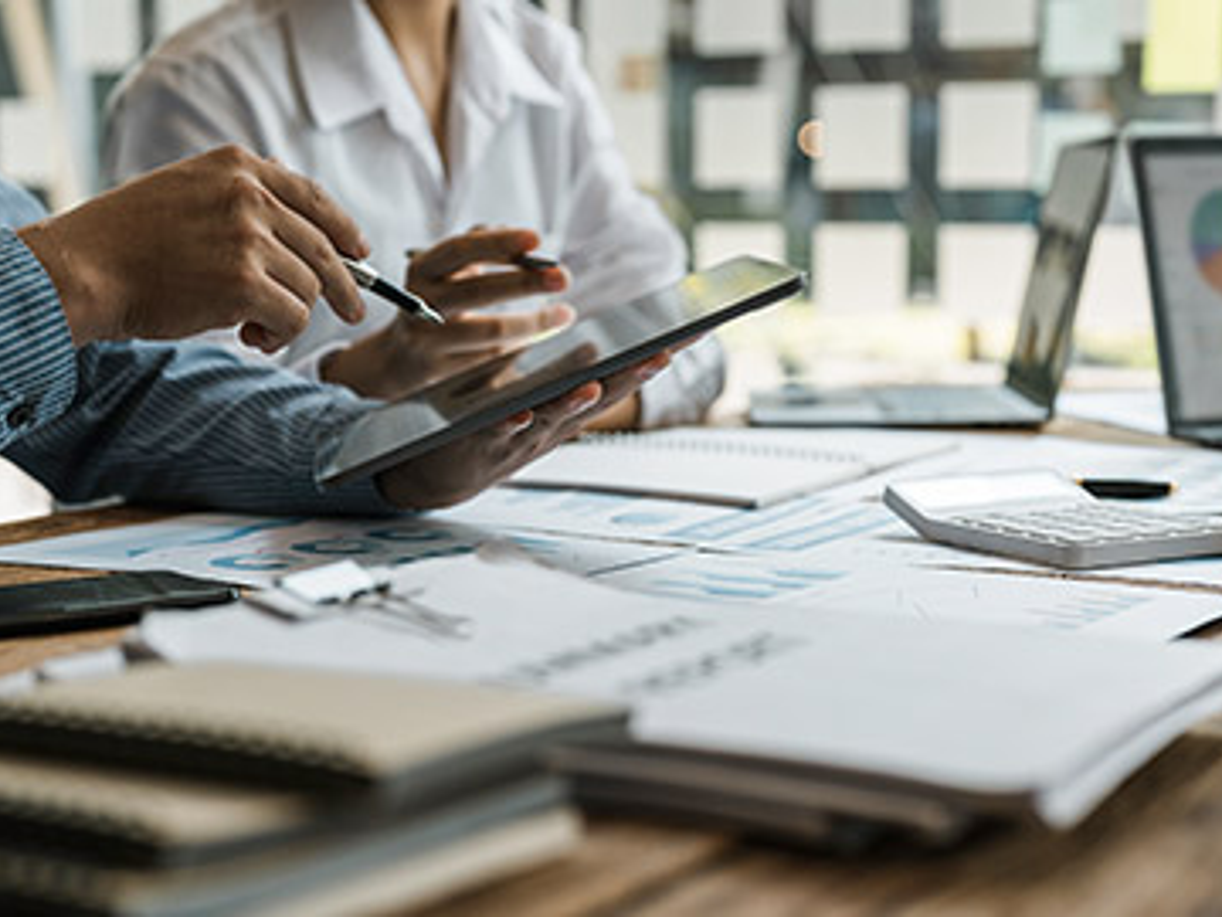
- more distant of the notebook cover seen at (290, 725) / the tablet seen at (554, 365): the tablet
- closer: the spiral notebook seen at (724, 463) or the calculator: the calculator
